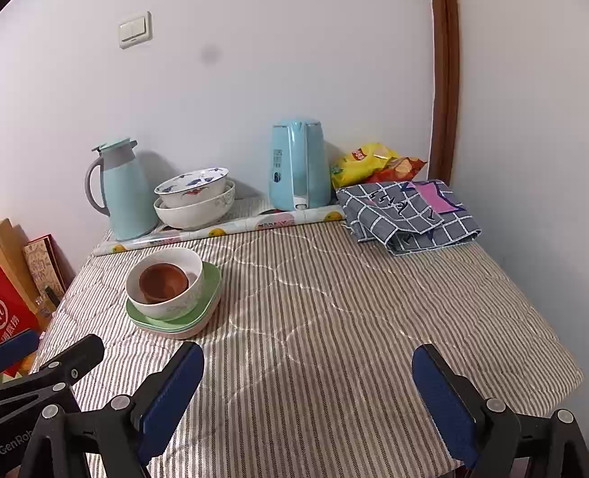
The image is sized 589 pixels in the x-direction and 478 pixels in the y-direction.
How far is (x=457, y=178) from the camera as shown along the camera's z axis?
70.7cm

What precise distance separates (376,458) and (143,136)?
0.807m

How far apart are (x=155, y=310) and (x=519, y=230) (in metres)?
0.719

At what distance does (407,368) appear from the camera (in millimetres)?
291

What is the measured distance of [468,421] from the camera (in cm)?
5.7

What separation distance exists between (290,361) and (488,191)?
2.059ft

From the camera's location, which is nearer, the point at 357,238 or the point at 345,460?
the point at 345,460

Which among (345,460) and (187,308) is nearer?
(345,460)

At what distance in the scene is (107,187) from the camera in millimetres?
535

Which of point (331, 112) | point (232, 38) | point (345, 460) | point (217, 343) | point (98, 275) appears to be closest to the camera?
point (345, 460)

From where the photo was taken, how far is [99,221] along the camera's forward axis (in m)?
0.708

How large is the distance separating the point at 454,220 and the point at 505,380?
1.158 feet

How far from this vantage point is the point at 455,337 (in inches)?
12.47

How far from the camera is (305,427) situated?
0.795 ft

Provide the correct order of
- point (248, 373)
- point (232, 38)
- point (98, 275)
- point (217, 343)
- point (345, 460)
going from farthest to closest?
point (232, 38), point (98, 275), point (217, 343), point (248, 373), point (345, 460)

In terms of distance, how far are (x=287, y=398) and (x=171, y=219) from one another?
17.26 inches

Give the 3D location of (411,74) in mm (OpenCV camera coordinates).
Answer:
(314, -472, 632)

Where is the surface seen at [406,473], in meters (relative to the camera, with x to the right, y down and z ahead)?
(0.108, 0.227, 0.183)

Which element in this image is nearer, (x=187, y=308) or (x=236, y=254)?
(x=187, y=308)

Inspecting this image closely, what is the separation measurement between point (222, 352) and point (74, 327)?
0.317 m

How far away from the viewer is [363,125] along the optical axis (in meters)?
0.700

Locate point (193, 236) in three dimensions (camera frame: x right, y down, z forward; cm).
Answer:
(-21.6, -0.8, 56.7)

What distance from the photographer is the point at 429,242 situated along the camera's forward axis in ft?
1.647
